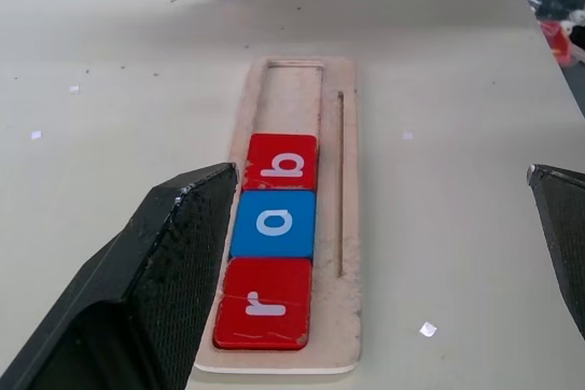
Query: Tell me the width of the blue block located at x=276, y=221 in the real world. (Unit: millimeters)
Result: Roughly 31 millimeters.
